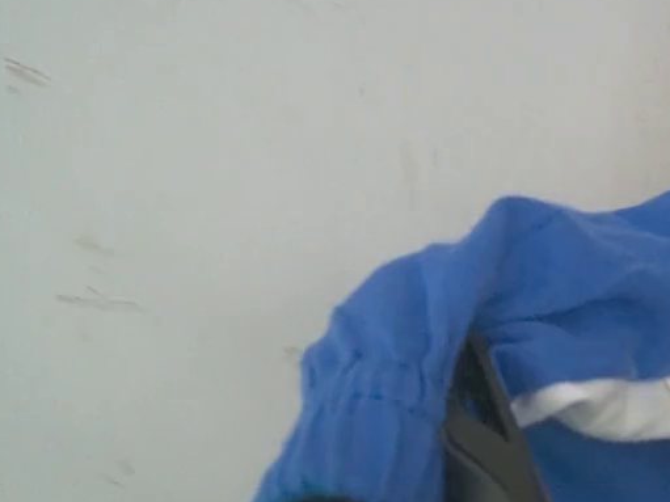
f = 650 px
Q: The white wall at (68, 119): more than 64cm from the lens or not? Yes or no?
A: No.
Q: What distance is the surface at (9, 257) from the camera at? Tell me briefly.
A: About 29.7cm from the camera.
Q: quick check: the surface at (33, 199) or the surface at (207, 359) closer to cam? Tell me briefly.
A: Should be the surface at (33, 199).
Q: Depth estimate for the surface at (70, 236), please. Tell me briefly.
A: Around 30.3cm.
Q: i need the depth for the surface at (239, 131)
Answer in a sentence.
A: That's 31.7cm.
